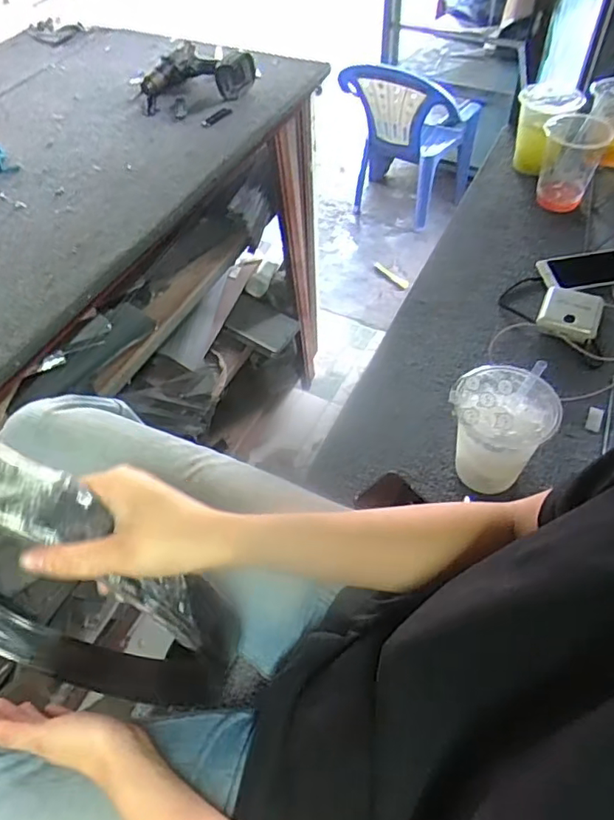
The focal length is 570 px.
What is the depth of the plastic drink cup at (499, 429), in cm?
68.4
